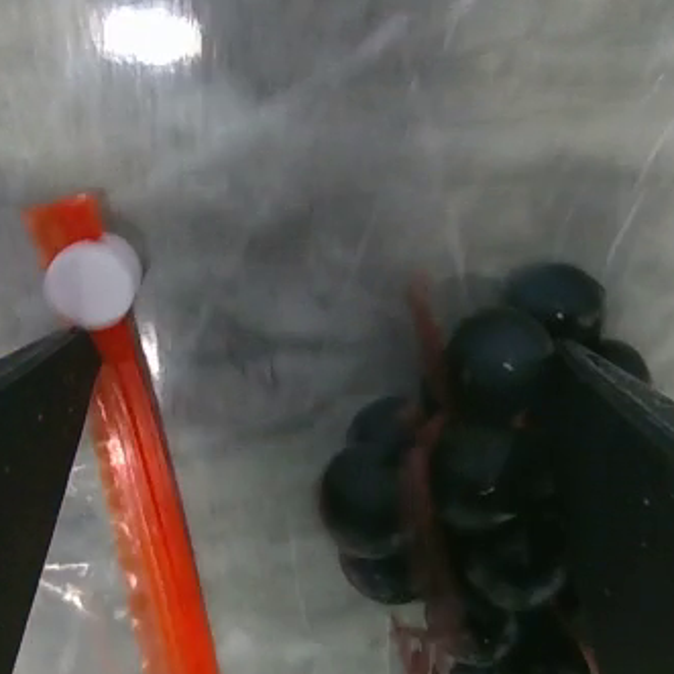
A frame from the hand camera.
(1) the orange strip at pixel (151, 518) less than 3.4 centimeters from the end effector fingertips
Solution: No
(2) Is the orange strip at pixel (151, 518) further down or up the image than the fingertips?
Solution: Down
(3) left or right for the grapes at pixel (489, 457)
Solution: Right
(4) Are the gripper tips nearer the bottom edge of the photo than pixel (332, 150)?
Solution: Yes
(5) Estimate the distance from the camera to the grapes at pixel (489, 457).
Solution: 13.8 centimeters
